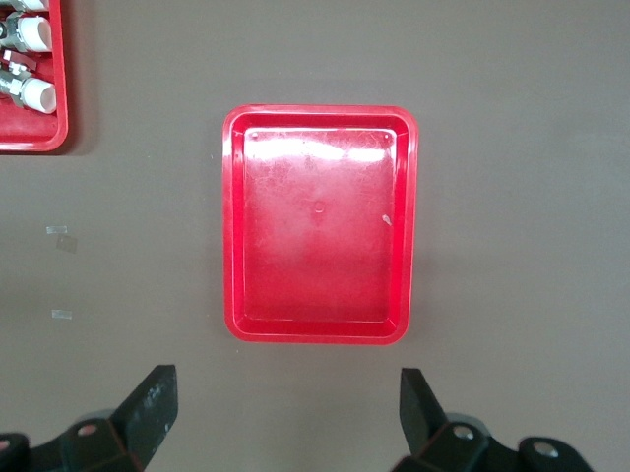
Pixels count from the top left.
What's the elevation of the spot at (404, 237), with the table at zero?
2.3 cm.
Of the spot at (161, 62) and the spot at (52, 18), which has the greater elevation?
The spot at (52, 18).
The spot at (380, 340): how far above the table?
3.0 cm.
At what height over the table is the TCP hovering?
40.0 cm.
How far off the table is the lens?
55.5 cm.
